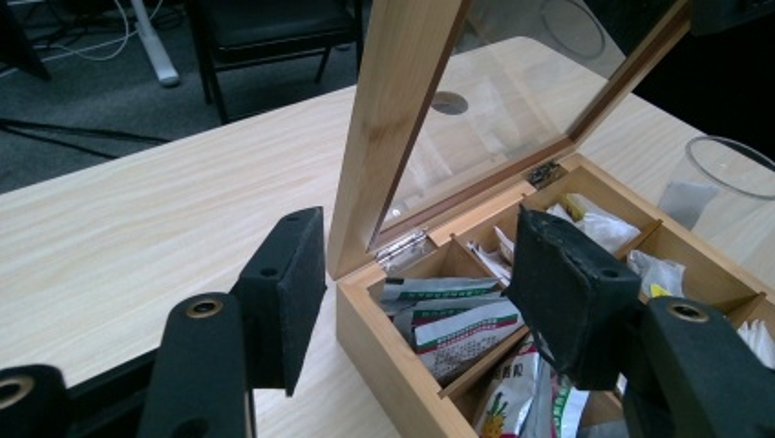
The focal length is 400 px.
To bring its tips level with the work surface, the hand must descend 17.7 centimeters.
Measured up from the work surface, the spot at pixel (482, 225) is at 6.9 centimeters.
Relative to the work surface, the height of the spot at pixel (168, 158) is 0.0 centimeters.
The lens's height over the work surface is 26.8 centimeters.
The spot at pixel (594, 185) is 6.6 centimeters above the work surface.
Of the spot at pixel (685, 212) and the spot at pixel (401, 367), the spot at pixel (401, 367) is higher.
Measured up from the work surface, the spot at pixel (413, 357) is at 7.4 centimeters.
